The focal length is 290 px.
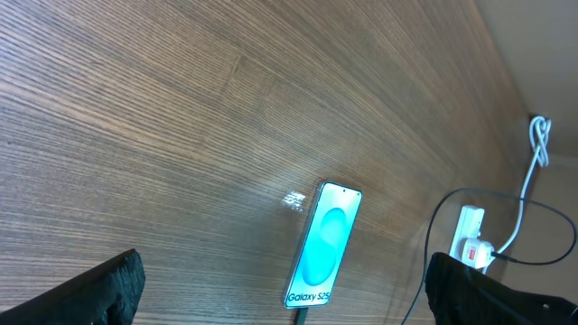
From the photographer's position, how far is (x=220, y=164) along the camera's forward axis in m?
0.25

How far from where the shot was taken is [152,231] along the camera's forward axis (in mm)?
224

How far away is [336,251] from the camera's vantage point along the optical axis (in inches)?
13.59

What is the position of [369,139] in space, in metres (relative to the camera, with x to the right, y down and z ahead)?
(0.098, -0.029, 0.357)

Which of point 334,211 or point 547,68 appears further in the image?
point 547,68

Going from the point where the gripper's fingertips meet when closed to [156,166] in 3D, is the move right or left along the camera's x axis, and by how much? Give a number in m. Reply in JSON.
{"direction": "left", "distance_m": 0.098}

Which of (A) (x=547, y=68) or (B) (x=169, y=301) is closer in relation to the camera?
(B) (x=169, y=301)

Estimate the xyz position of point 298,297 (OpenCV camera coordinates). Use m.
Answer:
(0.010, 0.149, 0.323)

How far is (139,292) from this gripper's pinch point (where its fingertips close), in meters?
0.05

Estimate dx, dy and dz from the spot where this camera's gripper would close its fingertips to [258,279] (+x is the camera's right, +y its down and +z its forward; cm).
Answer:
(-3.0, 8.3, 20.0)

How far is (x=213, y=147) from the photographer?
0.793ft

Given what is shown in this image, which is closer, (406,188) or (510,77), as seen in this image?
(406,188)

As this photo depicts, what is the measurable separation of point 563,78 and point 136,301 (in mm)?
743

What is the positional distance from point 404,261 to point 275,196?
28.8 centimetres

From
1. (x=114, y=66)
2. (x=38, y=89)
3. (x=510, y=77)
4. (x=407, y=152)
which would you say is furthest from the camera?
(x=510, y=77)

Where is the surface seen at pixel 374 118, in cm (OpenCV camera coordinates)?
(10.3, -5.4, 35.5)

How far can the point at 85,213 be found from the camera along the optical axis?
19.6 cm

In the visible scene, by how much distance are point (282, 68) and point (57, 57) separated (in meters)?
0.16

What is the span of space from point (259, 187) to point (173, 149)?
3.40 inches

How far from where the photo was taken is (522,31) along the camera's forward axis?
0.47 m

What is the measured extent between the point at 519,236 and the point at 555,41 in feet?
1.91

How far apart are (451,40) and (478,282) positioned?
1.489ft

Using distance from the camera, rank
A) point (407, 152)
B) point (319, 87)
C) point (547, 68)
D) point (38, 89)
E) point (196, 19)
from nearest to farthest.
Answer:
point (38, 89)
point (196, 19)
point (319, 87)
point (407, 152)
point (547, 68)

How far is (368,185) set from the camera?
372 millimetres

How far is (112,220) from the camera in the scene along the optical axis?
0.21m

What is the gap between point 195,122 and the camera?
229 millimetres

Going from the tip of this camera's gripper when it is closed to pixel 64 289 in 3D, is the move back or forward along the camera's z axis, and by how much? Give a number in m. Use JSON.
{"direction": "back", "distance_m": 0.029}
